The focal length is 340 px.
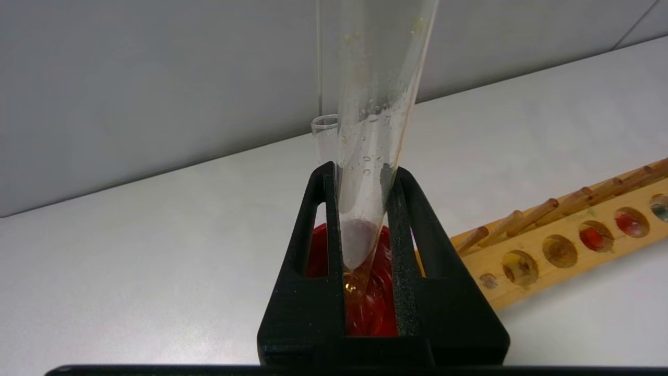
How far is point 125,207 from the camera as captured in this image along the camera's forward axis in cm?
31.6

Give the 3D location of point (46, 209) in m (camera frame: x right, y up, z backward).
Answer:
(-0.268, -0.023, -0.314)

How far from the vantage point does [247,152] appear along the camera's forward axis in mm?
346

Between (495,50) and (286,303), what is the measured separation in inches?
14.80

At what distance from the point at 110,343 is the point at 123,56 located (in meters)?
0.217

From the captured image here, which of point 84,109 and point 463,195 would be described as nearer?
point 84,109

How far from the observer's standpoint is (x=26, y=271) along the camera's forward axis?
28.6 cm

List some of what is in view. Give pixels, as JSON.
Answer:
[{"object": "tube", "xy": [371, 104]}, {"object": "cup", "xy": [373, 308]}]

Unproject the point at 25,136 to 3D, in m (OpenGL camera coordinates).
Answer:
(-0.230, 0.037, -0.252)

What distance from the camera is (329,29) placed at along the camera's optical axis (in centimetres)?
26.7

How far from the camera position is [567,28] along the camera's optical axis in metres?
0.364

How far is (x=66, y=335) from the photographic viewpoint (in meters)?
0.264

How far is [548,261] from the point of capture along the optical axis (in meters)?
0.206

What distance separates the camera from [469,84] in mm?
393

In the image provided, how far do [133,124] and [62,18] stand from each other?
9.4 cm

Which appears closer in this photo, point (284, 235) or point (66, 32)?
point (66, 32)

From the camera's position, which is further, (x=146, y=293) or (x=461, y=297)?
(x=146, y=293)

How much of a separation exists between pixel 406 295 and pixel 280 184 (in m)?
0.258
